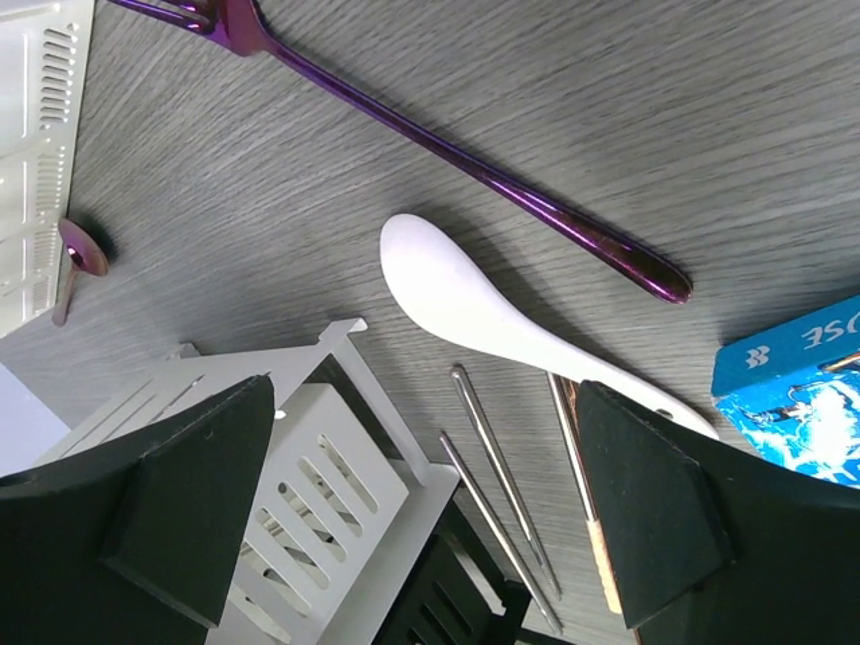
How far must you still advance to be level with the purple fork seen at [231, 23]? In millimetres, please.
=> 99
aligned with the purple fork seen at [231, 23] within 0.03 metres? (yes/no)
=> No
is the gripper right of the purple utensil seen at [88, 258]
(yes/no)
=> Yes
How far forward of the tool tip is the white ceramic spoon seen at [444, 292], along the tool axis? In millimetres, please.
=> 40
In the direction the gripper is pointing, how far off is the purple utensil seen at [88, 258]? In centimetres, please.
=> 14.8
